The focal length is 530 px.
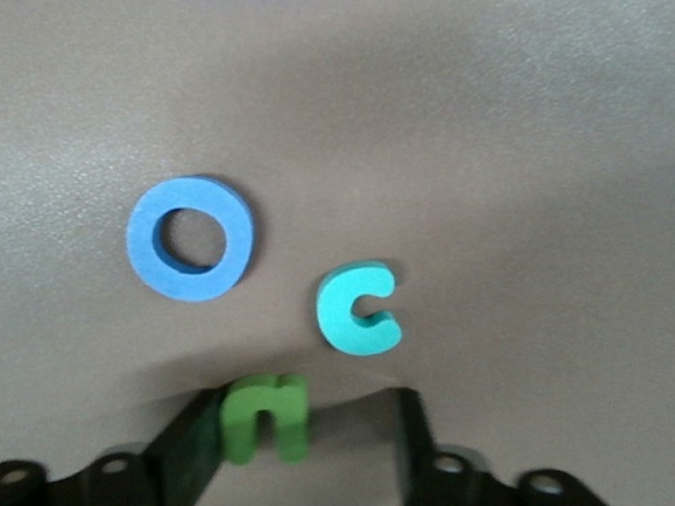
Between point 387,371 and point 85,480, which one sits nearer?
point 85,480

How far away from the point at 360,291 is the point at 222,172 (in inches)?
1.89

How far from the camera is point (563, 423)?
0.159m

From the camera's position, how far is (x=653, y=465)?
16.4 cm

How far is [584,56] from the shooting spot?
0.448 feet

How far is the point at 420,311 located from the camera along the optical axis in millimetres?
150

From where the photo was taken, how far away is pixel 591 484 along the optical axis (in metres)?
0.164

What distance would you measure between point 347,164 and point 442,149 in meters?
0.026

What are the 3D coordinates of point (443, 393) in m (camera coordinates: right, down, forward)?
(0.031, 0.041, 0.156)

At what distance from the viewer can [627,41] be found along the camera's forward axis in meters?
0.136

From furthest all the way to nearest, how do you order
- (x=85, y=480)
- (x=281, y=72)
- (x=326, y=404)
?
(x=326, y=404) → (x=281, y=72) → (x=85, y=480)

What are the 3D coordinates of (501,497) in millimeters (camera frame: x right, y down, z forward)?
(34, 51, 113)

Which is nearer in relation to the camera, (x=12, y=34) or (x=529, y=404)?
(x=12, y=34)

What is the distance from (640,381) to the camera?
157mm

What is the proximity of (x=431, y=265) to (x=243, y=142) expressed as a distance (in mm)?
61

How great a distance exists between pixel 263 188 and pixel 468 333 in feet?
0.232

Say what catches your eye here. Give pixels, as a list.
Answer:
- blue ring (192,240)

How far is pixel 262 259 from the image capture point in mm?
145
